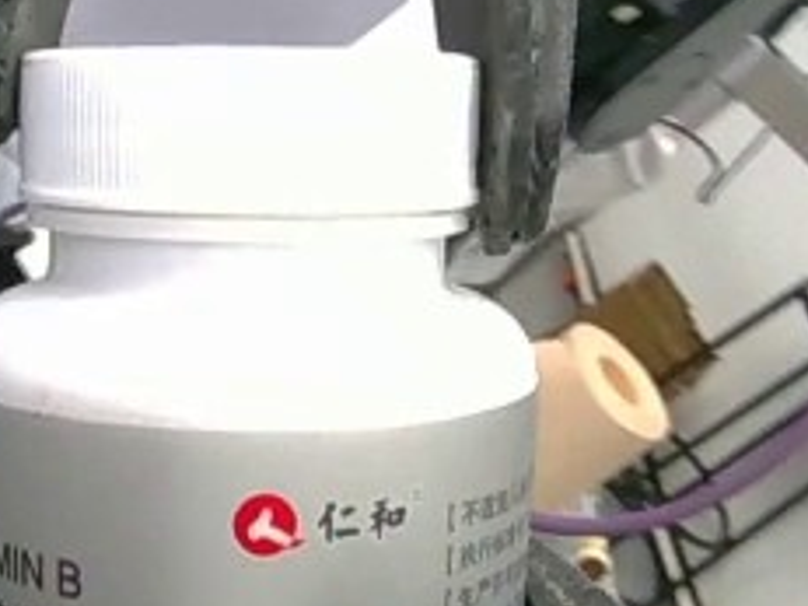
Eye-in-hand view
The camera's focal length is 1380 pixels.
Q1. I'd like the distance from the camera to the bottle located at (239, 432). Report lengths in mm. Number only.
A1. 97

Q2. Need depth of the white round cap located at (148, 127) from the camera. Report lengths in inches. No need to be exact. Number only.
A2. 4

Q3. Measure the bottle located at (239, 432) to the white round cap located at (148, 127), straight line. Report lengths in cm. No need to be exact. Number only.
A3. 2

